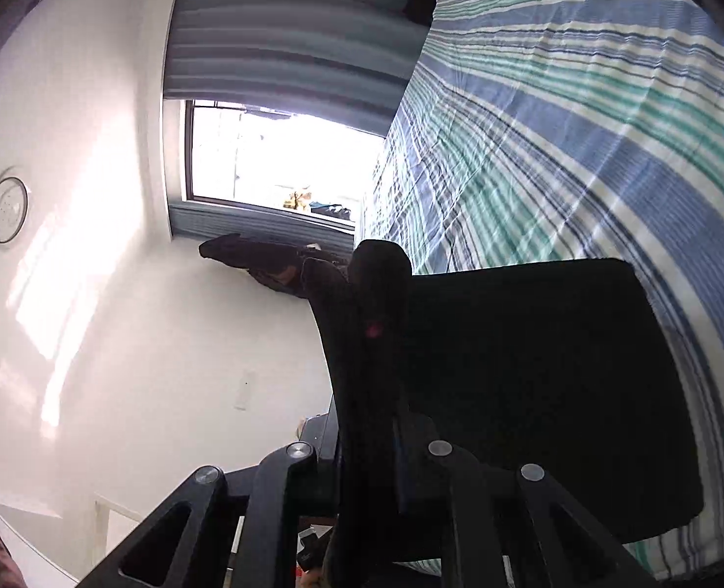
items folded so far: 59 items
Q: How long would a straight line from the striped sheet at [581, 139] to pixel [318, 386] be (feet)?
A: 7.8 feet
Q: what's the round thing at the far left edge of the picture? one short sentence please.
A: it's a round, pale disc with a dark rim on the white surface.
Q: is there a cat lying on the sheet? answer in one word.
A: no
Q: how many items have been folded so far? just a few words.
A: 59 items so far
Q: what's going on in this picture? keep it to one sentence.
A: a black gripper is reaching toward something dark and flat lying on a striped sheet, in a bright room that appears turned on its side.
